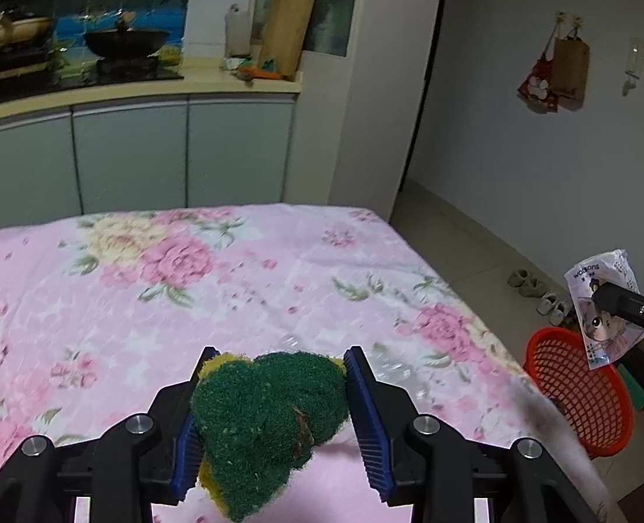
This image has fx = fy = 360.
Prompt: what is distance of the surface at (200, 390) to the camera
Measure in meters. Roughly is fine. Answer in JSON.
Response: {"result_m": 0.08}

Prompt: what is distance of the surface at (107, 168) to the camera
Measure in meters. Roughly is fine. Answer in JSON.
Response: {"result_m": 0.93}

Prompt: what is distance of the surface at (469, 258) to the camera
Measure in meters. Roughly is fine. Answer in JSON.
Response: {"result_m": 1.96}

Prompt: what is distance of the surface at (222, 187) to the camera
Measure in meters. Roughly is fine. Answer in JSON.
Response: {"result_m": 1.20}

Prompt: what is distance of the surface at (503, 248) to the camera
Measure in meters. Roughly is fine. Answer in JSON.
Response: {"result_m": 2.05}

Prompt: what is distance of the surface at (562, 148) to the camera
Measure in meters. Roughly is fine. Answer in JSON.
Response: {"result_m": 1.59}

